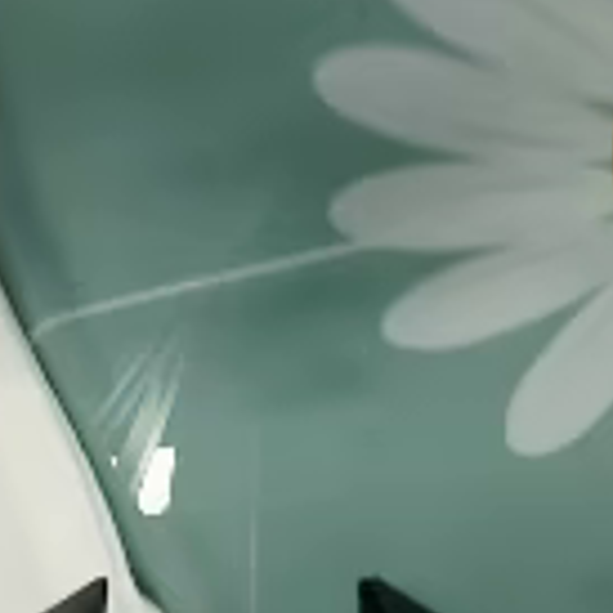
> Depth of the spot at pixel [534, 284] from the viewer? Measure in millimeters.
178 mm
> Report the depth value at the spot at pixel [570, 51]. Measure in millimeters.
159 mm
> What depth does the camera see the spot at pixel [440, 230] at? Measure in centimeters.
17.7 cm
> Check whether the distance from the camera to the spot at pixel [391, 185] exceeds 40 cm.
no
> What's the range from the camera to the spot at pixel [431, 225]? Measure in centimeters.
17.7 cm
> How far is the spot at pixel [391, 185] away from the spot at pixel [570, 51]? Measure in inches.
1.3 in
